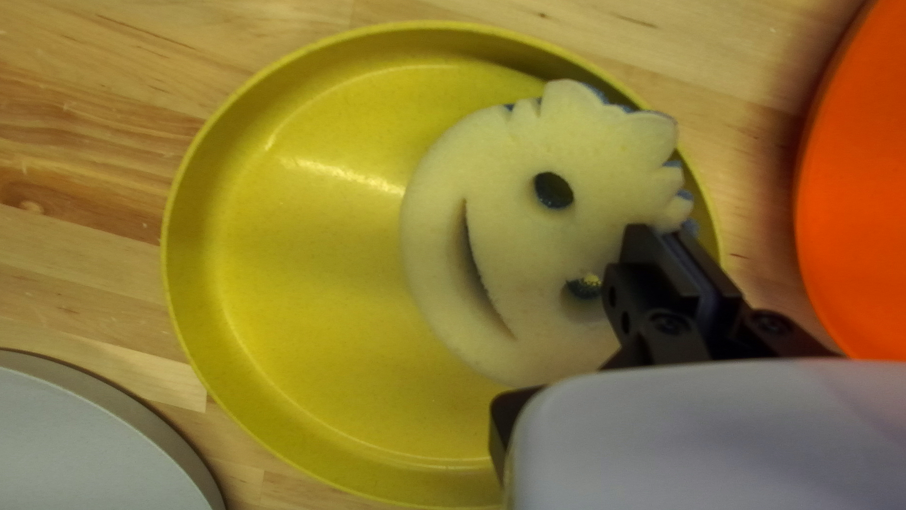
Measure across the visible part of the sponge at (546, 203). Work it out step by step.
Real size ≈ 10.2 cm
Opposite edges: (462, 360), (603, 97)
Size in pixels = √((603 - 462)² + (360 - 97)²) = 298 px
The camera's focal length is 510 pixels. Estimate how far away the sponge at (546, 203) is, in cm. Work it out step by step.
Depth = focal length × real size / size in pixels = 510 × 10.2 / 298 = 17.5 cm
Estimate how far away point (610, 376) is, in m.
0.080
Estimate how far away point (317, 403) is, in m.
0.281
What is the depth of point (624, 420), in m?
0.072
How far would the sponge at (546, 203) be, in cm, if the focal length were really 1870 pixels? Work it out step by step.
Depth = focal length × real size / size in pixels = 1870 × 10.2 / 298 = 64.0 cm
